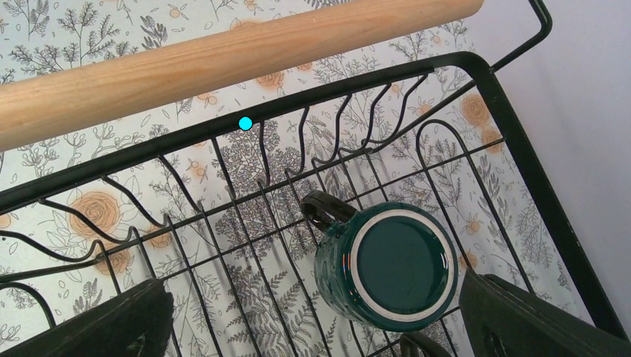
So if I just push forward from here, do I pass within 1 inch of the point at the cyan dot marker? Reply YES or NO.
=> NO
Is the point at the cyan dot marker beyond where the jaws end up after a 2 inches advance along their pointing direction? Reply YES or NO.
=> YES
